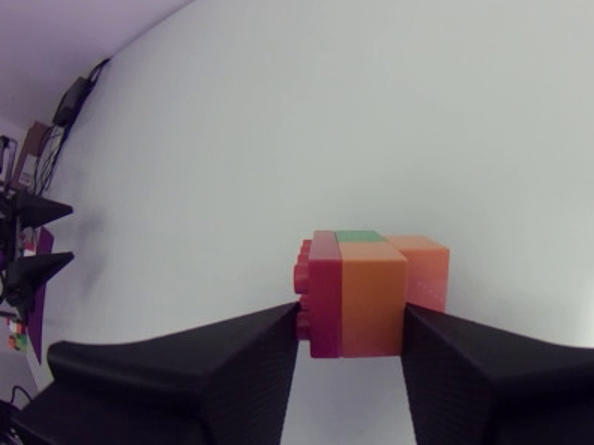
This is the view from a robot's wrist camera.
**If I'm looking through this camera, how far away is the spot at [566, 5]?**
Roughly 16.4 cm.

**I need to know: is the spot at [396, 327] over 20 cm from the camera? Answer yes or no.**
No.

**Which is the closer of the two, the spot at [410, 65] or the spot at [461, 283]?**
The spot at [461, 283].

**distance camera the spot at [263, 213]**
Roughly 27.9 cm.

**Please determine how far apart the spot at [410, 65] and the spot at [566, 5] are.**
Roughly 14.7 cm.

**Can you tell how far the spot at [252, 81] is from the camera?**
Roughly 34.3 cm.

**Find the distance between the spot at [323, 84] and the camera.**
Roughly 28.1 cm.

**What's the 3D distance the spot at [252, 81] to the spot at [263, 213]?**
Roughly 15.8 cm.

